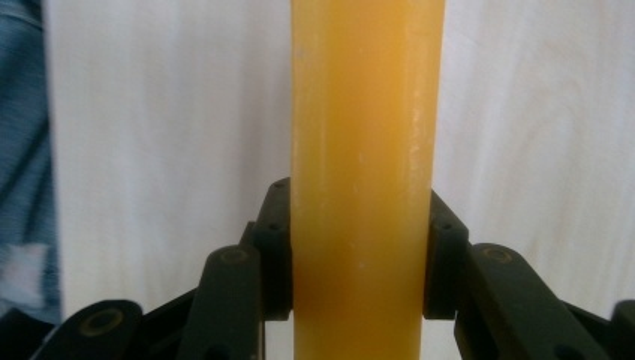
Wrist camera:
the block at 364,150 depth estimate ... 3 inches
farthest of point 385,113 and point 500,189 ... point 500,189
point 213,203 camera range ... 7 inches
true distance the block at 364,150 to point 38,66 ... 9 inches
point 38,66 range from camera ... 8 inches
